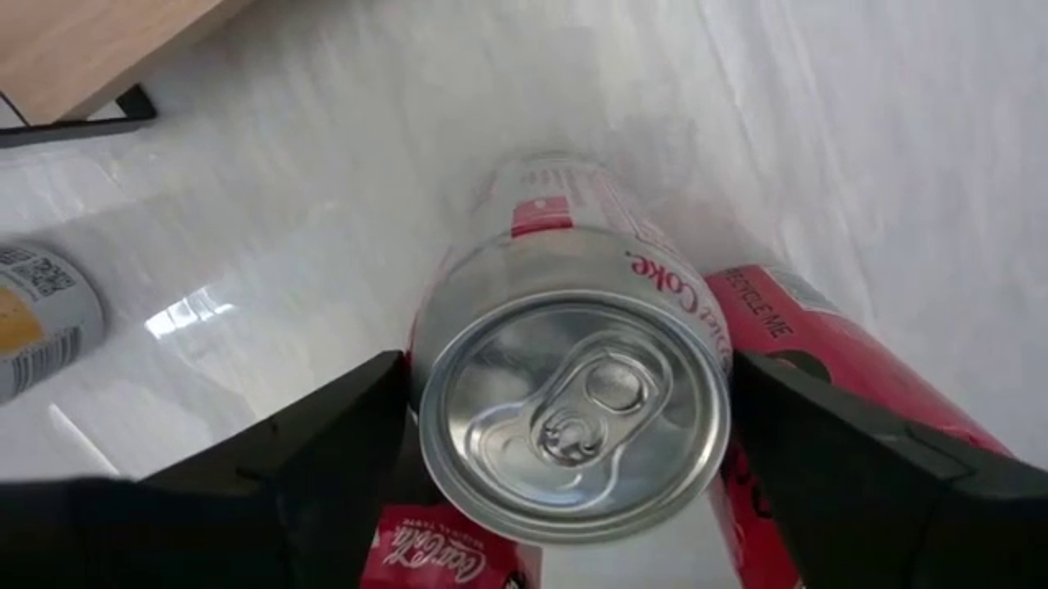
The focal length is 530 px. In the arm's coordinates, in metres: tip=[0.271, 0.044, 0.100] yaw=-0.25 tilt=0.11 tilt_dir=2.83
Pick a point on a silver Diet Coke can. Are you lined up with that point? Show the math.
Silver Diet Coke can: pixel (572, 408)
Going straight down, the gripper lands at: (569, 382)
Error right in the image ≈ 0.000 m
Error up in the image ≈ 0.003 m
Image right, in the arm's axes = (cos(yaw), sin(yaw)) = (cos(-0.25), sin(-0.25)) = (0.969, -0.247)
Image up, in the arm's axes = (-sin(yaw), cos(yaw)) = (0.247, 0.969)
Move = error right × image right + error up × image up = 0.000 × (0.969, -0.247) + 0.003 × (0.247, 0.969) = (0.001, 0.003) m
Goal = tip + move = (0.271, 0.044) + (0.001, 0.003) = (0.272, 0.047) m
Length of the move = √(0.001² + 0.003²) = 0.003 m
Lined up (within 0.02 m)? 0.003 < 0.02, so yes
